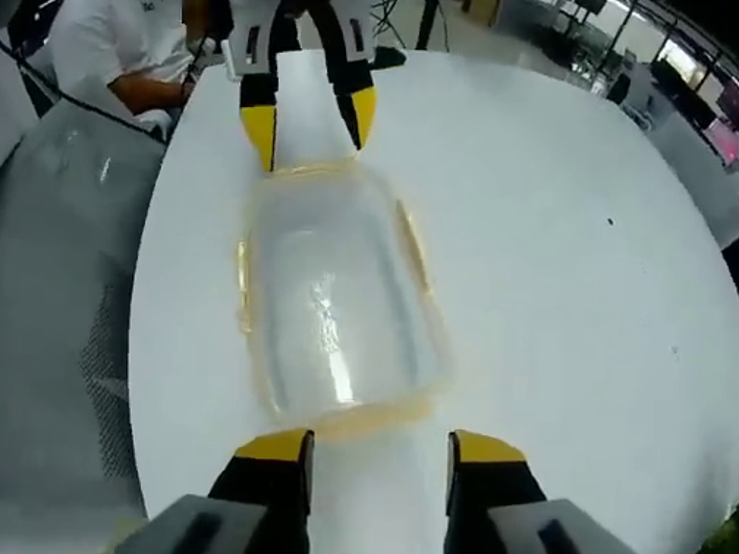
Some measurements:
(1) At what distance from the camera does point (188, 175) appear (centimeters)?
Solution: The camera is 30.7 cm from point (188, 175).
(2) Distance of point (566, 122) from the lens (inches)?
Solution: About 18.4 in.
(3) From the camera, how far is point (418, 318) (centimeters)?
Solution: 25.0 cm from the camera.
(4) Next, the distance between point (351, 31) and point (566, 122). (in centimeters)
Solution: Somewhere around 52.8 cm.
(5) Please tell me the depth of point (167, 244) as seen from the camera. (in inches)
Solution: About 10.3 in.
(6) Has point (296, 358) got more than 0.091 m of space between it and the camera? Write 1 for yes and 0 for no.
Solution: 1
